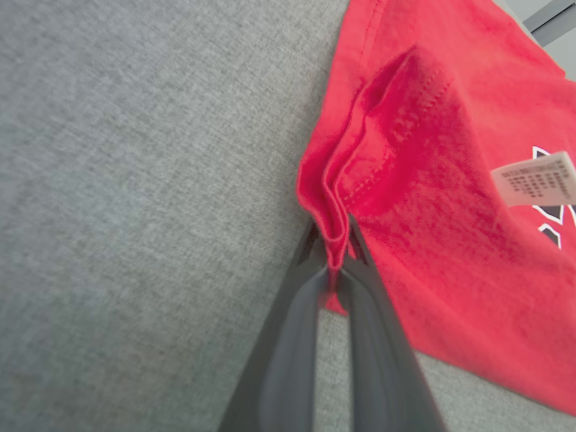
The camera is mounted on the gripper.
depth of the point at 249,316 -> 0.093 metres.
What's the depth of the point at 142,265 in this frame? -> 0.085 metres.
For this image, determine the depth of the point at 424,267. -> 0.112 metres.
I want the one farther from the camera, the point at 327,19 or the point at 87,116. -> The point at 327,19.
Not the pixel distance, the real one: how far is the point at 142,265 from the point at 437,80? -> 0.111 metres.
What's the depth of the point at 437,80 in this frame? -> 0.098 metres.
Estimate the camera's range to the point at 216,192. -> 0.094 metres.
